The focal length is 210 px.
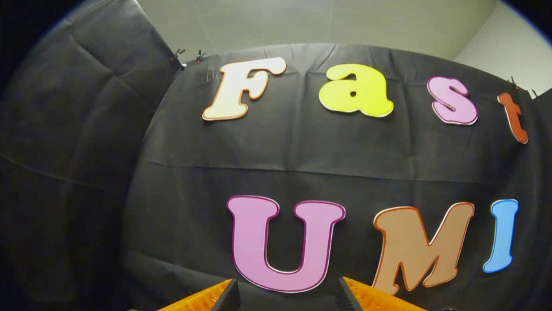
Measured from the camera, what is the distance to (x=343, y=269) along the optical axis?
399 mm

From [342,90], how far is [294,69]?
0.640 feet

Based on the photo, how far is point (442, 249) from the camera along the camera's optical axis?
1.109 ft

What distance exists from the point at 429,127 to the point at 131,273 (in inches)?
44.49

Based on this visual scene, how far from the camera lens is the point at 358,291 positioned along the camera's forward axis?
100 mm

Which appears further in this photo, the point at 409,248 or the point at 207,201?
the point at 207,201

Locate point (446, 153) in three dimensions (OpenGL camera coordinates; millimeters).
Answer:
(472, 27, -425)

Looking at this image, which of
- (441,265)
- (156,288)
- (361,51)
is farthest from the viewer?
(361,51)

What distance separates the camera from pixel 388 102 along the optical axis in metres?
0.536

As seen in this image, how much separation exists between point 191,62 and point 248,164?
682mm

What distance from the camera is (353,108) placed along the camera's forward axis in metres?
0.556

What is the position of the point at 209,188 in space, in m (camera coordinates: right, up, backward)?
(-0.194, -0.106, -0.568)

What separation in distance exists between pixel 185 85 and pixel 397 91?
31.17 inches

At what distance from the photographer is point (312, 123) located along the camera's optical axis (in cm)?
56.1

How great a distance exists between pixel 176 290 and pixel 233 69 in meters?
0.925

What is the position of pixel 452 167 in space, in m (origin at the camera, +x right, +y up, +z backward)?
(0.476, -0.017, -0.405)

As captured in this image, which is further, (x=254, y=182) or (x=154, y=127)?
(x=154, y=127)

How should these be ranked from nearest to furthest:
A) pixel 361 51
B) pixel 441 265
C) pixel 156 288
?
1. pixel 441 265
2. pixel 156 288
3. pixel 361 51

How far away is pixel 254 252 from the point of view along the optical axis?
1.541 feet

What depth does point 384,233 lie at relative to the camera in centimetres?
39.7

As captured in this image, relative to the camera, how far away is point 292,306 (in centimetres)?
39.4

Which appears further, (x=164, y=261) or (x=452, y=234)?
(x=164, y=261)

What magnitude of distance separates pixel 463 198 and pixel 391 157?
0.251 meters
